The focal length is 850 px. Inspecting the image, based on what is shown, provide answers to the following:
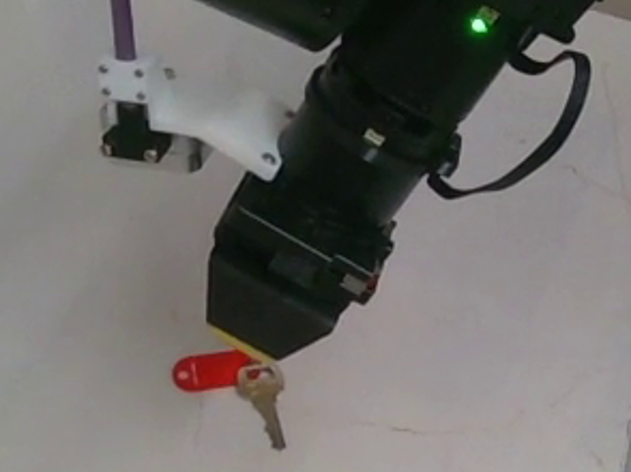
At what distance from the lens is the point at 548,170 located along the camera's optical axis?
0.580 m

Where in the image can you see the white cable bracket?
(168,114)

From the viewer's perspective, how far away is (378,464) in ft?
1.412

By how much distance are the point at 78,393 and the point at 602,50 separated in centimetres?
47.5

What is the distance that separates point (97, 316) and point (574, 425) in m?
0.274

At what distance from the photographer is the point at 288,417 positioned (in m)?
0.447

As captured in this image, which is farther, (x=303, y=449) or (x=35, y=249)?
(x=35, y=249)

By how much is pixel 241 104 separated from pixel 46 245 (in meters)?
0.237

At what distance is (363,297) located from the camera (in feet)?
1.079

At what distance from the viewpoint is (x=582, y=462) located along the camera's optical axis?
17.16 inches

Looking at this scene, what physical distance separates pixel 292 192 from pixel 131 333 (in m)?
0.202

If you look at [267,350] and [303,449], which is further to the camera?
[303,449]

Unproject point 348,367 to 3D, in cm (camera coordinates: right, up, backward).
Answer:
(1.9, -7.4, -46.8)

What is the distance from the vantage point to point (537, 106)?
0.622 meters

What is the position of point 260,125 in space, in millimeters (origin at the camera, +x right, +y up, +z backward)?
(-20, 40, -323)

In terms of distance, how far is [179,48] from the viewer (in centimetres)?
64.2

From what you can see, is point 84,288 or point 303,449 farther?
point 84,288

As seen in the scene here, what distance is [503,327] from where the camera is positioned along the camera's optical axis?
1.612ft
